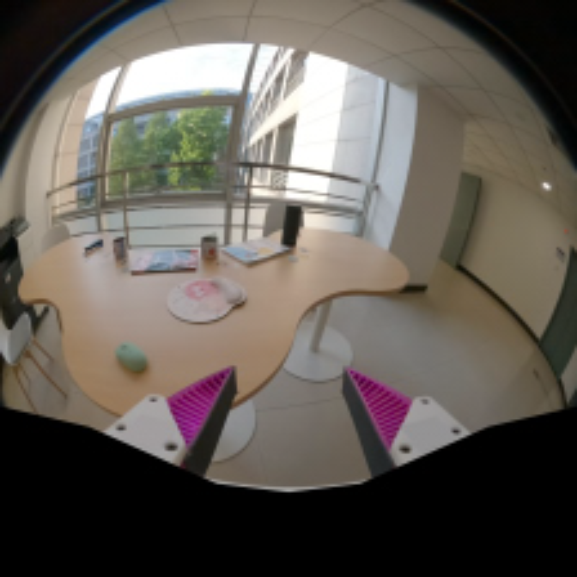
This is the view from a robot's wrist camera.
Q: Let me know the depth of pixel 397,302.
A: Roughly 7.6 ft.
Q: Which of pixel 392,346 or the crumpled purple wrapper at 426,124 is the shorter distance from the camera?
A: Crumpled purple wrapper not visible.
